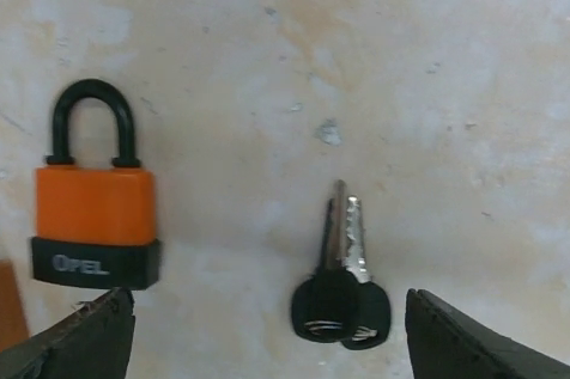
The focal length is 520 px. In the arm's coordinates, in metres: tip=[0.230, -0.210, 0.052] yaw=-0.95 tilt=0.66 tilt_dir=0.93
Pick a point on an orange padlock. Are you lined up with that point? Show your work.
Orange padlock: pixel (97, 248)
Where the gripper would land, going straight down: (297, 260)
Offset right in the picture ≈ -0.065 m
Offset up in the picture ≈ 0.007 m
Picture right, in the arm's axes = (cos(yaw), sin(yaw)) = (cos(-0.95), sin(-0.95)) = (0.582, -0.813)
Picture up, in the arm's axes = (-sin(yaw), cos(yaw)) = (0.813, 0.582)
Move = offset right × picture right + offset up × picture up = -0.065 × (0.582, -0.813) + 0.007 × (0.813, 0.582) = (-0.032, 0.057) m
Goal = tip + move = (0.230, -0.210) + (-0.032, 0.057) = (0.198, -0.153) m
Length of the move = √((-0.032)² + 0.057²) = 0.065 m
Lined up (within 0.02 m)? 0.065 ≥ 0.02, so no
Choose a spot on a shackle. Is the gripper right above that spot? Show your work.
Shackle: pixel (90, 87)
Where the gripper would land, going straight down: (297, 260)
Offset right in the picture ≈ -0.072 m
Offset up in the picture ≈ 0.061 m
Picture right, in the arm's axes = (cos(yaw), sin(yaw)) = (cos(-0.95), sin(-0.95)) = (0.582, -0.813)
Picture up, in the arm's axes = (-sin(yaw), cos(yaw)) = (0.813, 0.582)
Move = offset right × picture right + offset up × picture up = -0.072 × (0.582, -0.813) + 0.061 × (0.813, 0.582) = (0.008, 0.094) m
Goal = tip + move = (0.230, -0.210) + (0.008, 0.094) = (0.238, -0.116) m
Length of the move = √(0.008² + 0.094²) = 0.094 m
Lined up (within 0.02 m)? 0.094 ≥ 0.02, so no
